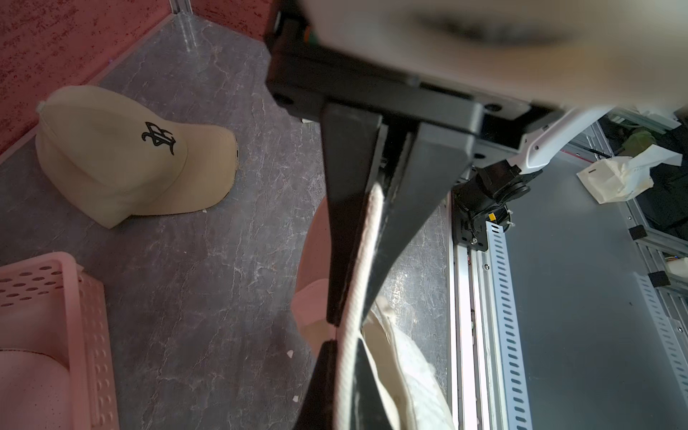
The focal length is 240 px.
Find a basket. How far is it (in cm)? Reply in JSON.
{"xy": [56, 359], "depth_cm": 26.6}
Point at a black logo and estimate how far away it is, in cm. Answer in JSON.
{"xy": [156, 133], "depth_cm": 34.4}
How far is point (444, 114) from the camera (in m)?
0.08
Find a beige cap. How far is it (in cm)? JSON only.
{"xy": [127, 163], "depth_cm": 32.0}
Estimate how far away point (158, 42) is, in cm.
52.3
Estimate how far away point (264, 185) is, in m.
0.43
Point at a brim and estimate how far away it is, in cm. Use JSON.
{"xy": [204, 182], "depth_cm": 38.3}
